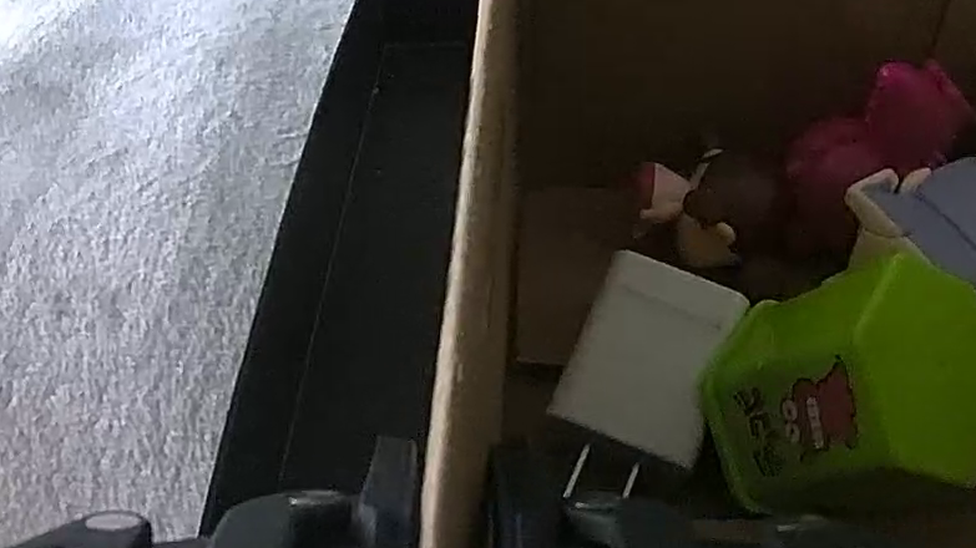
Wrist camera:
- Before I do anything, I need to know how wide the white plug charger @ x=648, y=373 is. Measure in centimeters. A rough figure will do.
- about 3 centimeters
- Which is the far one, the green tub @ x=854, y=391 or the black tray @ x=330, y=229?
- the black tray
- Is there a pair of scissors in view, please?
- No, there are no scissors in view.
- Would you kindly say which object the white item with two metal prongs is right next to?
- The white item with two metal prongs is right next to the bright green object with a red cartoon face on it.
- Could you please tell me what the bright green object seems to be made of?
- It seems to be made of plastic.
